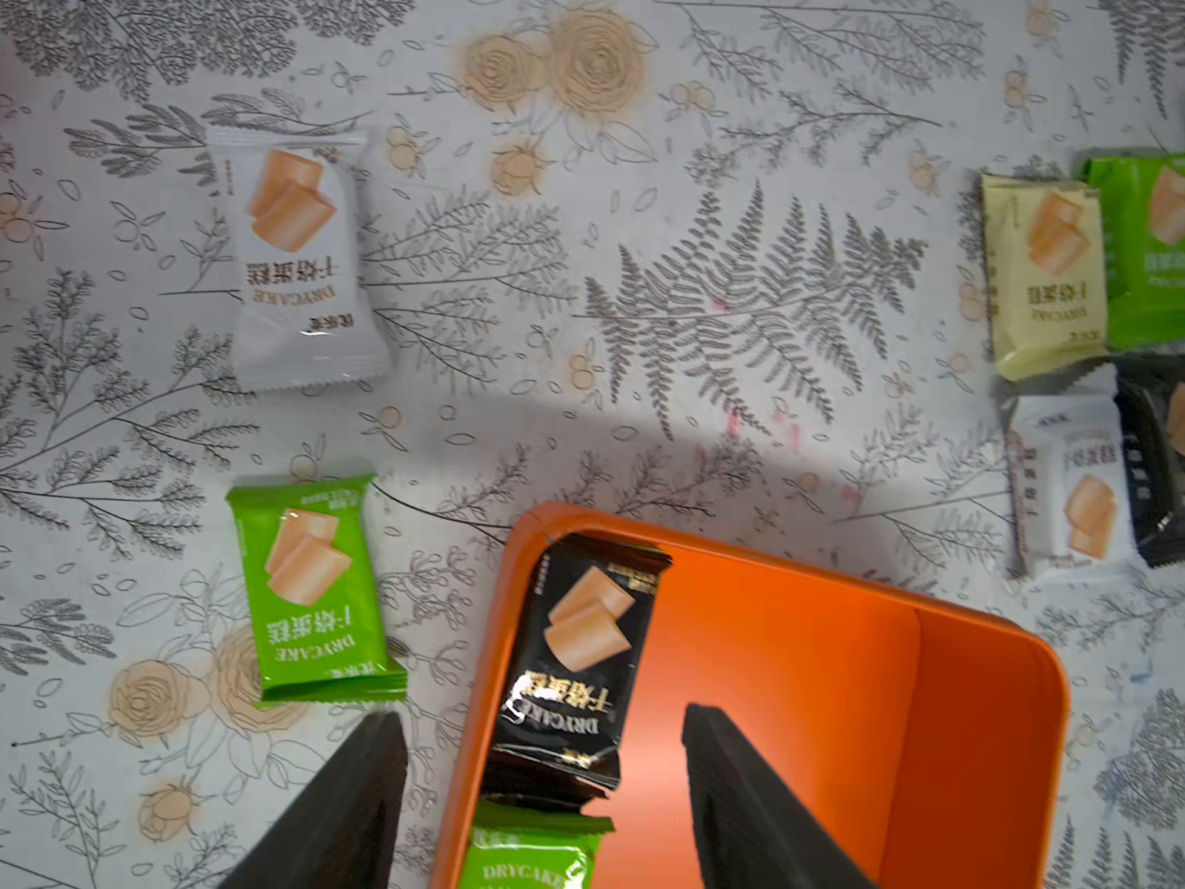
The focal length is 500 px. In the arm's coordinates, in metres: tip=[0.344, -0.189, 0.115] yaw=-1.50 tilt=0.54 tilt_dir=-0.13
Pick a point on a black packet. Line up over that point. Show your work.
Black packet: pixel (586, 655)
Spot straight below the gripper: (506, 620)
Offset right in the image ≈ 0.026 m
Offset up in the image ≈ -0.012 m
Image right, in the arm's axes = (cos(yaw), sin(yaw)) = (cos(-1.50), sin(-1.50)) = (0.071, -0.997)
Image up, in the arm's axes = (-sin(yaw), cos(yaw)) = (0.997, 0.071)
Move = offset right × image right + offset up × image up = 0.026 × (0.071, -0.997) + (-0.012) × (0.997, 0.071) = (-0.010, -0.027) m
Goal = tip + move = (0.344, -0.189) + (-0.010, -0.027) = (0.334, -0.216) m
Length of the move = √((-0.010)² + (-0.027)²) = 0.029 m
Lined up to begin with (within 0.02 m)? 0.029 ≥ 0.02, so no
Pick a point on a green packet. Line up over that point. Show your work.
Green packet: pixel (526, 853)
Spot straight below the gripper: (506, 620)
Offset right in the image ≈ 0.007 m
Offset up in the image ≈ -0.072 m
Image right, in the arm's axes = (cos(yaw), sin(yaw)) = (cos(-1.50), sin(-1.50)) = (0.071, -0.997)
Image up, in the arm's axes = (-sin(yaw), cos(yaw)) = (0.997, 0.071)
Move = offset right × image right + offset up × image up = 0.007 × (0.071, -0.997) + (-0.072) × (0.997, 0.071) = (-0.071, -0.012) m
Goal = tip + move = (0.344, -0.189) + (-0.071, -0.012) = (0.273, -0.201) m
Length of the move = √((-0.071)² + (-0.012)²) = 0.072 m
Lined up to begin with (within 0.02 m)? 0.072 ≥ 0.02, so no
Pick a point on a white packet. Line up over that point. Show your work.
White packet: pixel (302, 255)
Spot straight below the gripper: (506, 620)
Offset right in the image ≈ -0.073 m
Offset up in the image ≈ 0.119 m
Image right, in the arm's axes = (cos(yaw), sin(yaw)) = (cos(-1.50), sin(-1.50)) = (0.071, -0.997)
Image up, in the arm's axes = (-sin(yaw), cos(yaw)) = (0.997, 0.071)
Move = offset right × image right + offset up × image up = -0.073 × (0.071, -0.997) + 0.119 × (0.997, 0.071) = (0.113, 0.081) m
Goal = tip + move = (0.344, -0.189) + (0.113, 0.081) = (0.457, -0.108) m
Length of the move = √(0.113² + 0.081²) = 0.139 m
Lined up to begin with (within 0.02 m)? 0.139 ≥ 0.02, so no
